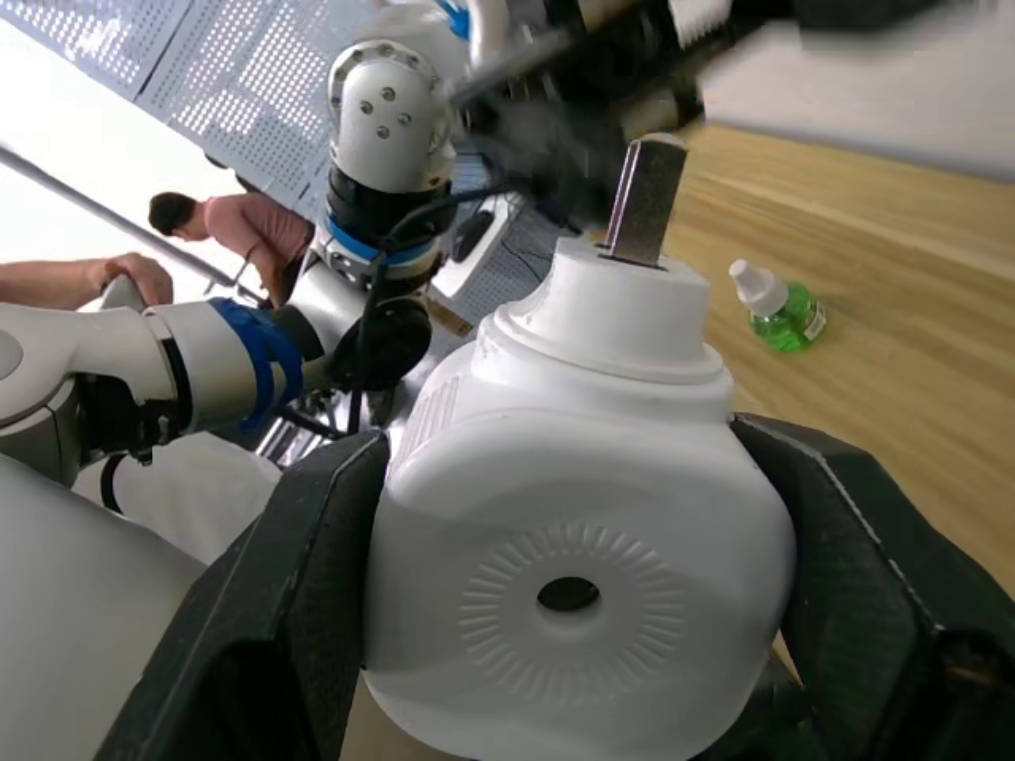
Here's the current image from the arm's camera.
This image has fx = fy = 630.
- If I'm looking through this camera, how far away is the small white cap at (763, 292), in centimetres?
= 40.5
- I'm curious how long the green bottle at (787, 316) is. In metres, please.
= 0.076
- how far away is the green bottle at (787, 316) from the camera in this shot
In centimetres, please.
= 40.9
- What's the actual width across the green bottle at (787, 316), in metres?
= 0.037
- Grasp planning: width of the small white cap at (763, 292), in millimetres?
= 25
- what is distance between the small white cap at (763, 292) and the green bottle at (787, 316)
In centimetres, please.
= 2.4
